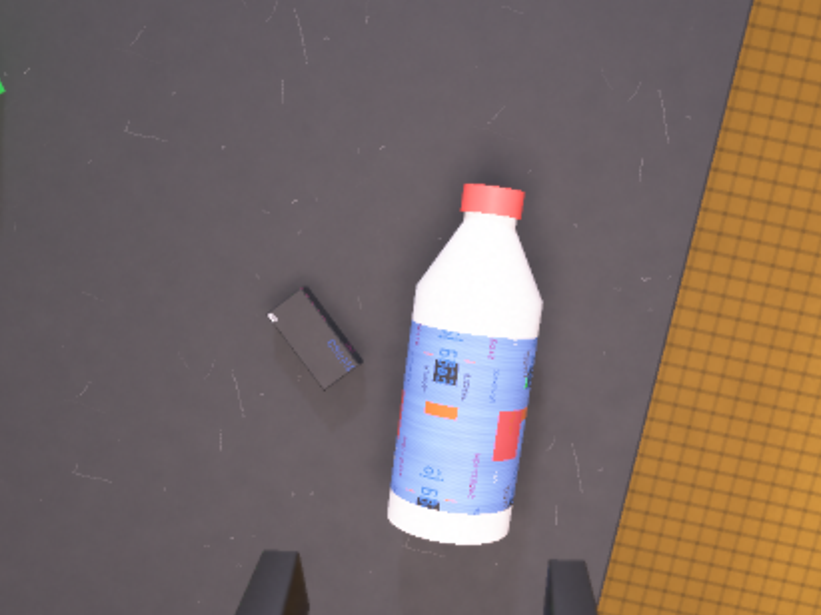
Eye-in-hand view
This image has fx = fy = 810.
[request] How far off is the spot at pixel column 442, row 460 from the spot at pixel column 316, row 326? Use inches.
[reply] 4.0 inches
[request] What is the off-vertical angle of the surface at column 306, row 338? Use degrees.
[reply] 90°
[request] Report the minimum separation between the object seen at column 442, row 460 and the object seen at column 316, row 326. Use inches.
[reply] 1.1 inches
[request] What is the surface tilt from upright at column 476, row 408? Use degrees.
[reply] 78°
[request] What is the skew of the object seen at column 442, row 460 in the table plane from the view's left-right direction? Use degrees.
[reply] 83°
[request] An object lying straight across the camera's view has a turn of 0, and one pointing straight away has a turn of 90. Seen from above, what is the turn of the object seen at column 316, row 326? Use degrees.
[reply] 53°
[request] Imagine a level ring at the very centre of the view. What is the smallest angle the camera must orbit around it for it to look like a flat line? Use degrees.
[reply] 83°
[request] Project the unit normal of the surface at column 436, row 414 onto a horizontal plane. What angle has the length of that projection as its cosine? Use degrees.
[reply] 67°
